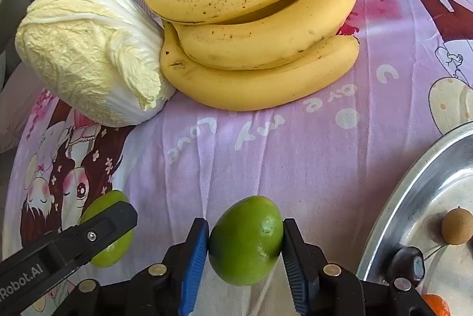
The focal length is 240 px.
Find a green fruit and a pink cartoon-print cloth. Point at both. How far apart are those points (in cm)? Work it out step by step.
Green fruit: pixel (247, 237), depth ≈ 10.4 cm
Pink cartoon-print cloth: pixel (320, 174), depth ≈ 16.4 cm
Offset in the image plane ≈ 5.9 cm
Depth offset = 16.4 - 10.4 = 6.0 cm
Total distance = √(offset in the image plane² + depth offset²) = √(5.9² + 6.0²) = 8.4 cm
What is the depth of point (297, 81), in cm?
18.0
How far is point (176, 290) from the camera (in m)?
0.074
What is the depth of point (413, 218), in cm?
12.7
